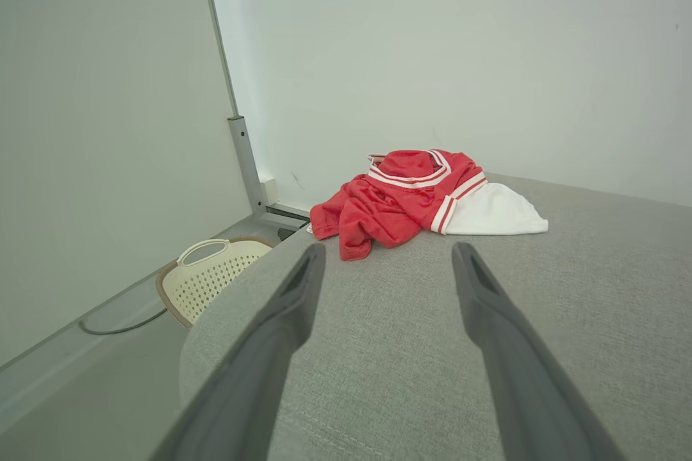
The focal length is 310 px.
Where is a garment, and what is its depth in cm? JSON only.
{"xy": [418, 193], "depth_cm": 39.8}
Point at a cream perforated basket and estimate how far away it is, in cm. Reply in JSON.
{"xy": [193, 282], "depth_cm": 72.6}
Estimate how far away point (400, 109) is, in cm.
74.4
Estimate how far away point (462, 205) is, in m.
0.38
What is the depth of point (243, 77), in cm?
85.8
